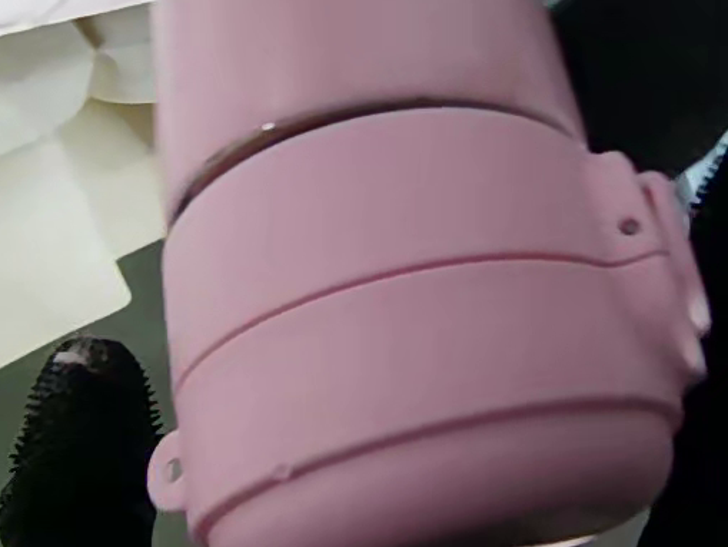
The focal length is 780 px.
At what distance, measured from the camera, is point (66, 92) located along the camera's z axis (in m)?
0.665

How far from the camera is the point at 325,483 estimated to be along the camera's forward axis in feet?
0.281

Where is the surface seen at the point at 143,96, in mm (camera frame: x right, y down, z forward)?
(-192, -158, 723)

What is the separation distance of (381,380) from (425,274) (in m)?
0.013

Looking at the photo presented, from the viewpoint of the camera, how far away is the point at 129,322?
68.3 centimetres

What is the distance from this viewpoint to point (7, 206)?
2.054ft

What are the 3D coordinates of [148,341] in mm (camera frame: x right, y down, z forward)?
(-178, 57, 690)

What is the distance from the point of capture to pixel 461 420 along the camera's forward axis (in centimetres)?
8.3

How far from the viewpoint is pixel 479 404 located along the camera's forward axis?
83 millimetres

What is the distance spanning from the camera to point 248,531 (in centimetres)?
9.1

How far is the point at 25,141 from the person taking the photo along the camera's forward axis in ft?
2.096

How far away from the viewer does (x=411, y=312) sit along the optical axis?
0.290 ft

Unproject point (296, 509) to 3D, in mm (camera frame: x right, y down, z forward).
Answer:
(-7, 25, 87)
